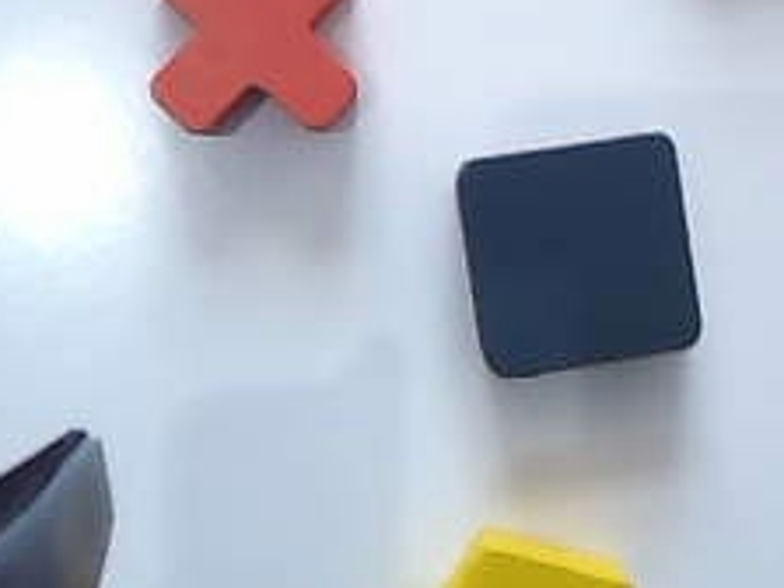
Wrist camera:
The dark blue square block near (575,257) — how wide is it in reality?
approximately 0.030 m
